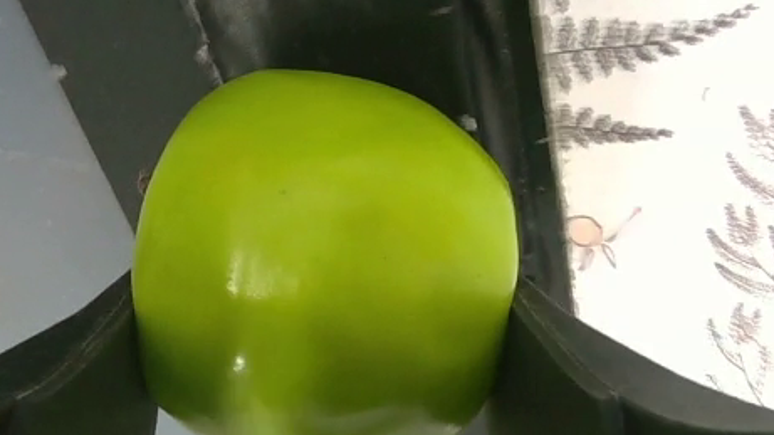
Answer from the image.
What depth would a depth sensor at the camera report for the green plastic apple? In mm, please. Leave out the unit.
105
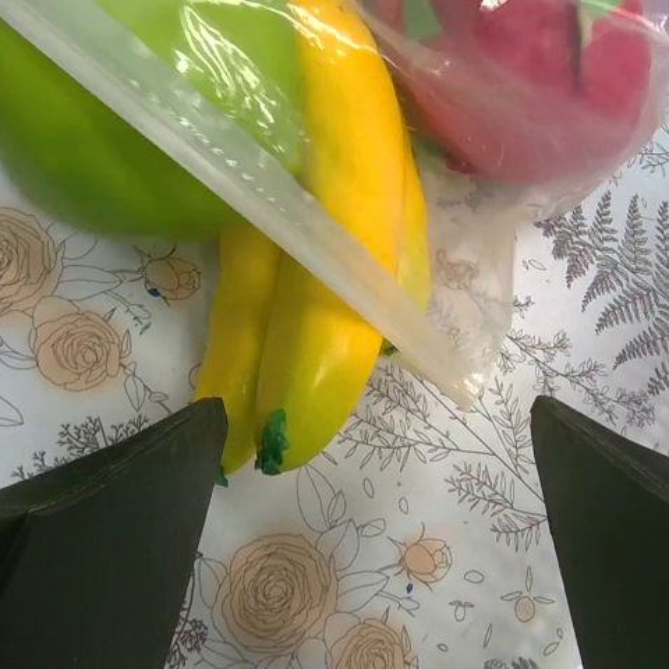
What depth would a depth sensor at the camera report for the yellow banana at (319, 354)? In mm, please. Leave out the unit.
141
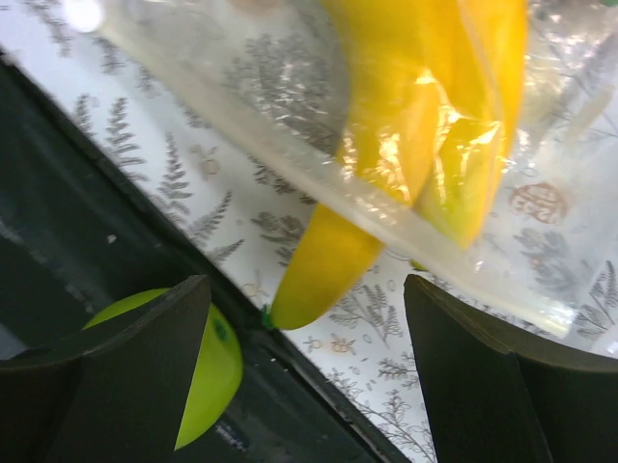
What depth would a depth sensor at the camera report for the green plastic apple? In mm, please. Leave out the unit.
180
